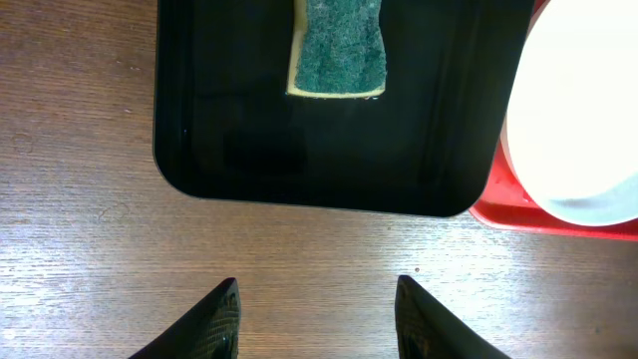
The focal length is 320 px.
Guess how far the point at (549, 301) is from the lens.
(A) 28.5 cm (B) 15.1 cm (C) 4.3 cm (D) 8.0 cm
A
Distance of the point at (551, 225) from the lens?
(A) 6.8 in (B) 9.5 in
B
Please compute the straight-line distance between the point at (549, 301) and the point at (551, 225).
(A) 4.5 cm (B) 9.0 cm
B
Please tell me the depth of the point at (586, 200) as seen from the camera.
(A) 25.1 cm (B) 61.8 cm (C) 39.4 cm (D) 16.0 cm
A
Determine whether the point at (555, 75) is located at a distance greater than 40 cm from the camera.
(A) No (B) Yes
A
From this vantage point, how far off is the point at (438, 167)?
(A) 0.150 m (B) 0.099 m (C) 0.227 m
C
